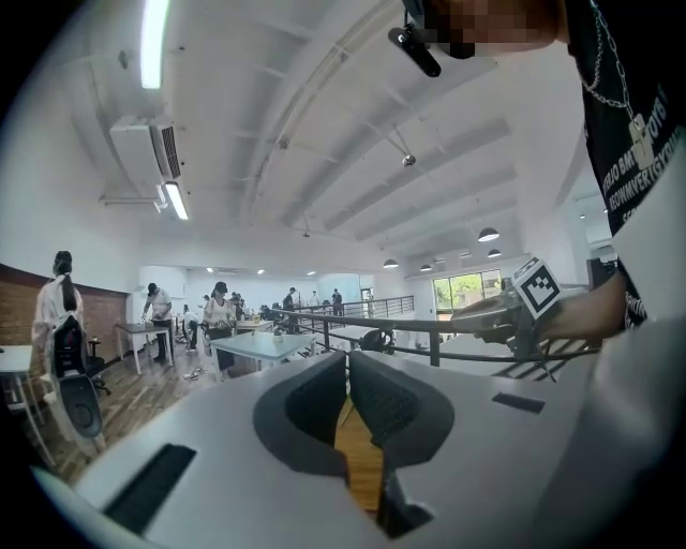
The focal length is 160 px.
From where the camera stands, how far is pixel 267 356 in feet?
4.323

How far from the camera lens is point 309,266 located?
484.0 centimetres

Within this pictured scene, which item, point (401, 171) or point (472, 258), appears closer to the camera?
point (401, 171)

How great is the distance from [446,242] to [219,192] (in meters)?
7.435

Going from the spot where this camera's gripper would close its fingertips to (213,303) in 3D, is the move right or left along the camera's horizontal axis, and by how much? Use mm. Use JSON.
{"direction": "left", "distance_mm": 1950}

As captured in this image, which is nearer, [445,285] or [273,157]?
[273,157]

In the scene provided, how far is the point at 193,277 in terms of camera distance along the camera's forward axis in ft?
12.335

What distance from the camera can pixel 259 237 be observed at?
4.094 metres

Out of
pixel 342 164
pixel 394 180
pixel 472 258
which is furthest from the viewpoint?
pixel 472 258

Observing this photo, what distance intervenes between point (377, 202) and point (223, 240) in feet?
13.113

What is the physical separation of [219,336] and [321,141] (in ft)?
10.651

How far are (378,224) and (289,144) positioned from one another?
12.574 ft

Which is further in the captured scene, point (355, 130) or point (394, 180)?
point (394, 180)

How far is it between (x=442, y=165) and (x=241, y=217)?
179.53 inches

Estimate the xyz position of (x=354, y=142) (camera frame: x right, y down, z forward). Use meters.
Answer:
(0.147, -2.050, 2.115)

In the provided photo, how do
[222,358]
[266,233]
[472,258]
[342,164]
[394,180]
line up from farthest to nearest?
[472,258]
[266,233]
[394,180]
[342,164]
[222,358]

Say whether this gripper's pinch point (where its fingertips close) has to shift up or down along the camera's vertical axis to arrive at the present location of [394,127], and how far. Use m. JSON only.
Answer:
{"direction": "up", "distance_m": 2.056}

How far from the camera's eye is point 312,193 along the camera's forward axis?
3320mm

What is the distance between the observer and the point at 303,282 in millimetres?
5279

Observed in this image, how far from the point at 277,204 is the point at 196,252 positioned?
7.642 feet

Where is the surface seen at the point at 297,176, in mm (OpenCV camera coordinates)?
(-889, -1826, 2713)

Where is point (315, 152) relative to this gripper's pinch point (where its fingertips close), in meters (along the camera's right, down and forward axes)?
(-0.468, -1.964, 2.084)

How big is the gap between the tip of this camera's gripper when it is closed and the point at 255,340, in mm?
2150

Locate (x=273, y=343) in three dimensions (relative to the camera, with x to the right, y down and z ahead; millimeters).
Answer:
(-806, 800, 1671)

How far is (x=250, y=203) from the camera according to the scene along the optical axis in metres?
3.046

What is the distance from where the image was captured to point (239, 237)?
12.387 ft

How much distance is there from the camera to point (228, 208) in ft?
10.424
